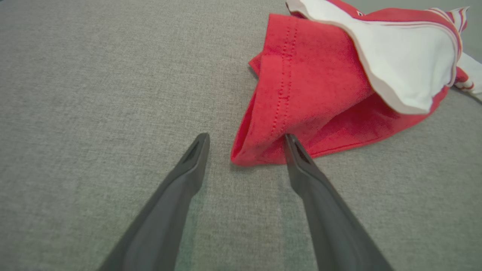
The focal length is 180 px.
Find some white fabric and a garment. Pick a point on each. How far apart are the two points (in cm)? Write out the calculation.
White fabric: pixel (407, 52), depth ≈ 11.5 cm
Garment: pixel (317, 102), depth ≈ 10.3 cm
Gap in the image plane ≈ 7.5 cm
Depth gap = 11.5 - 10.3 = 1.2 cm
Total distance = sqrt(gap in the image plane^2 + depth gap^2) = sqrt(7.5^2 + 1.2^2) = 7.6 cm
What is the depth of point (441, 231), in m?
0.110
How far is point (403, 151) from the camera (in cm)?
13.6
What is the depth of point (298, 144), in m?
0.092
